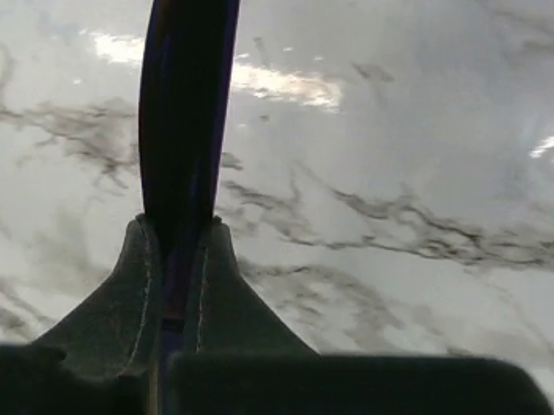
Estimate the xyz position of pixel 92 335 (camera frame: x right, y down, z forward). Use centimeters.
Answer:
(-2.5, 1.7, 8.2)

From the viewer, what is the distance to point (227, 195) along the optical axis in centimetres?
26.3

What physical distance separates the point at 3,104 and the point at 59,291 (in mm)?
106

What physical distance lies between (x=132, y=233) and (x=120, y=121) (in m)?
0.148

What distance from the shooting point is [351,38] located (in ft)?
0.705

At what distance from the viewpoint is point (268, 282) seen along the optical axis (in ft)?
0.898

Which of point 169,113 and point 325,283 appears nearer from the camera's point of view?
point 169,113

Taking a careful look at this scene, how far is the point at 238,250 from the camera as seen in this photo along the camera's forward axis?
0.894 feet

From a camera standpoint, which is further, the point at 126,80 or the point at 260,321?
the point at 126,80

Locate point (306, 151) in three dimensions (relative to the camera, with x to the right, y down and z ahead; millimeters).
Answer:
(11, -22, 240)

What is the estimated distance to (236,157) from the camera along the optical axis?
0.830ft

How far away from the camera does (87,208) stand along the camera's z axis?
11.71 inches

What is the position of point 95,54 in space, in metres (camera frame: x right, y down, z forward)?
(-0.079, -0.066, 0.257)

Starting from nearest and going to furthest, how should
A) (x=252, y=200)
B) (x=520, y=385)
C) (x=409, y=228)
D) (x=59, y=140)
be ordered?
(x=520, y=385) → (x=409, y=228) → (x=252, y=200) → (x=59, y=140)

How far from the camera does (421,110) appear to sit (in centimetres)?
21.7

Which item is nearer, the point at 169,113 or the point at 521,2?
the point at 169,113

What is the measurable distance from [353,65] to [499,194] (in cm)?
6.7

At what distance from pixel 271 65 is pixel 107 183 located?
0.342 ft

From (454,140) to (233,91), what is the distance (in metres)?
0.084

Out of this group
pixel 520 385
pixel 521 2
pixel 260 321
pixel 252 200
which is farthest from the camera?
pixel 252 200

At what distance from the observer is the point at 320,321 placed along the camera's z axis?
0.892 feet

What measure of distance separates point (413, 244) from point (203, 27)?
0.152m

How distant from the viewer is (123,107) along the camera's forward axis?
0.865ft
